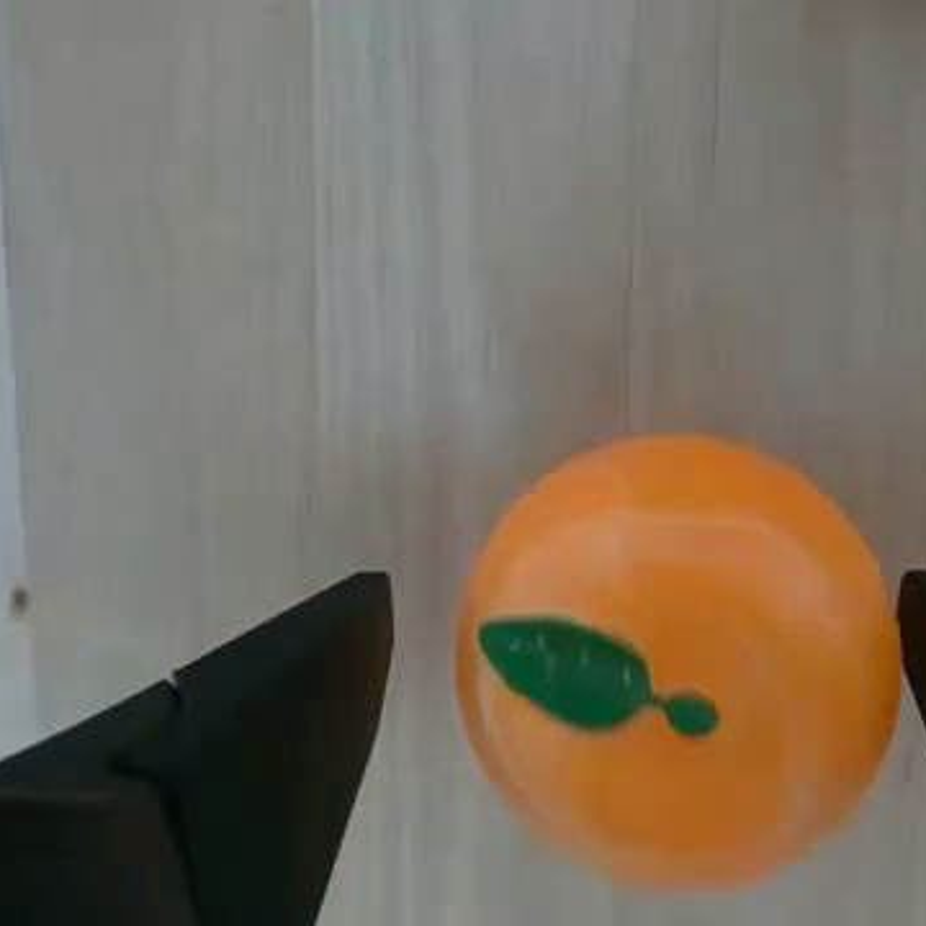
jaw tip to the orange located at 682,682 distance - 3 cm
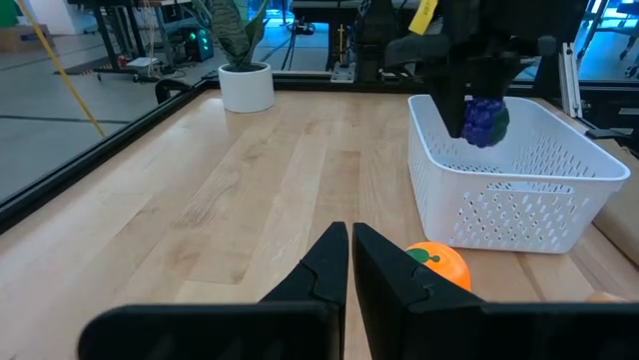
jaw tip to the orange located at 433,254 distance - 14 cm
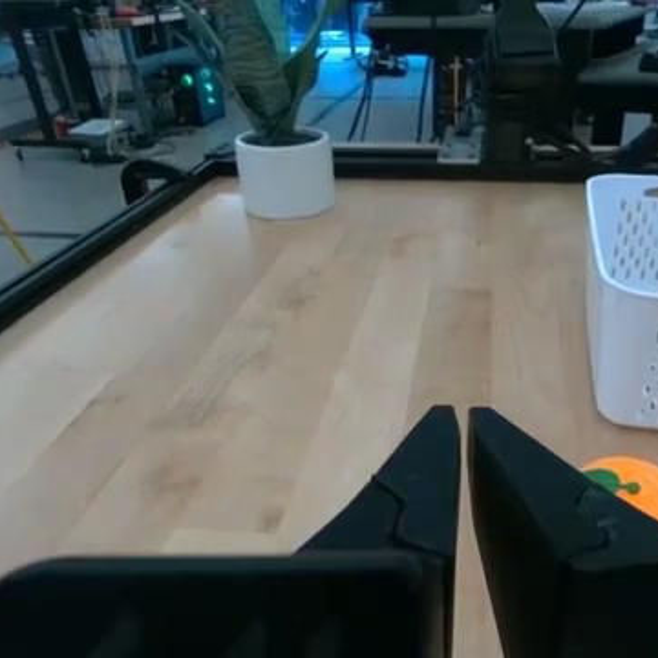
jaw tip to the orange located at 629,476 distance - 15 cm
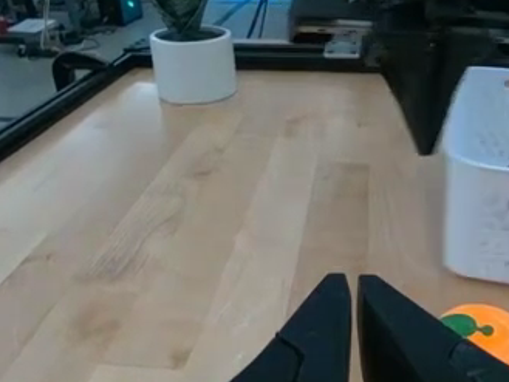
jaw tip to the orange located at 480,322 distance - 14 cm
